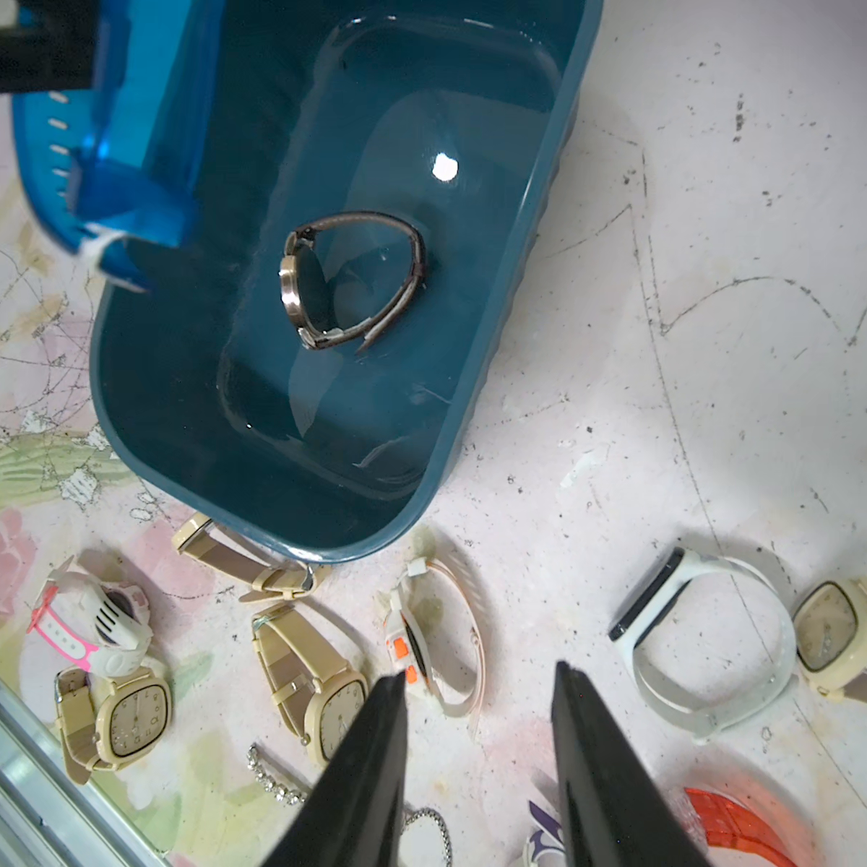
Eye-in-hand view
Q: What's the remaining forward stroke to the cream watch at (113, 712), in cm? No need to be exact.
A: 9 centimetres in the pointing direction.
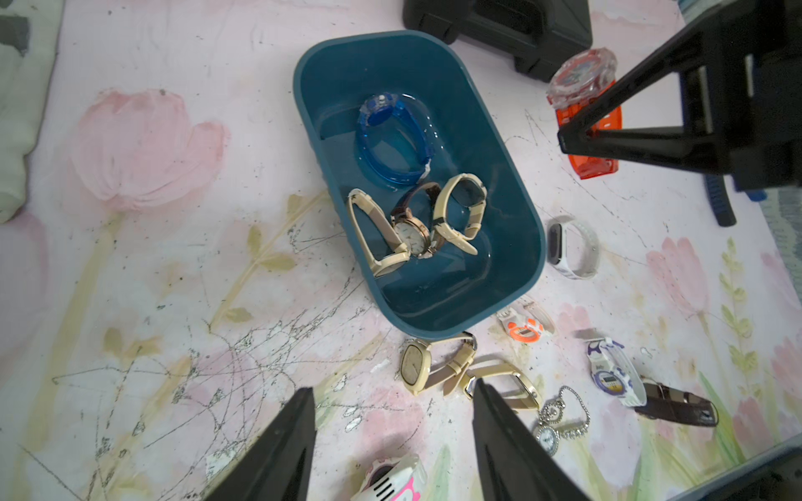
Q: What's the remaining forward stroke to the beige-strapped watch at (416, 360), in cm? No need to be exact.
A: 11 centimetres in the pointing direction.
